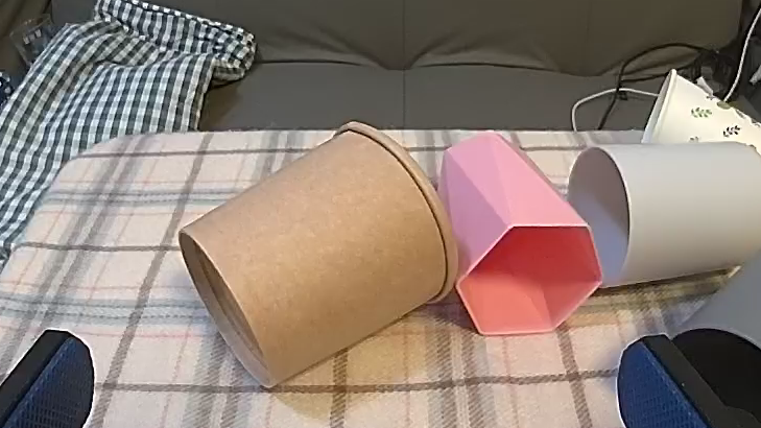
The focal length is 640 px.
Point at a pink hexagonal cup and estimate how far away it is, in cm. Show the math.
Pixel: (524, 244)
Endpoints: (504, 139), (537, 331)
Apparent size = √((537 - 504)² + (331 - 139)²) = 195 px
True size ≈ 9.5 cm
Depth = focal length · true size / apparent size = 640 · 9.5 / 195 = 31.2 cm
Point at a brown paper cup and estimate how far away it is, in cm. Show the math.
Pixel: (338, 244)
Endpoints: (278, 171), (367, 335)
Apparent size = √((367 - 278)² + (335 - 171)²) = 187 px
True size ≈ 7.4 cm
Depth = focal length · true size / apparent size = 640 · 7.4 / 187 = 25.3 cm
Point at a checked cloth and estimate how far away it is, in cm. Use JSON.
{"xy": [129, 70], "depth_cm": 81.3}
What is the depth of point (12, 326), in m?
0.275
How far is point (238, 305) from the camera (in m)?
0.218
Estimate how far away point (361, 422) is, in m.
0.243
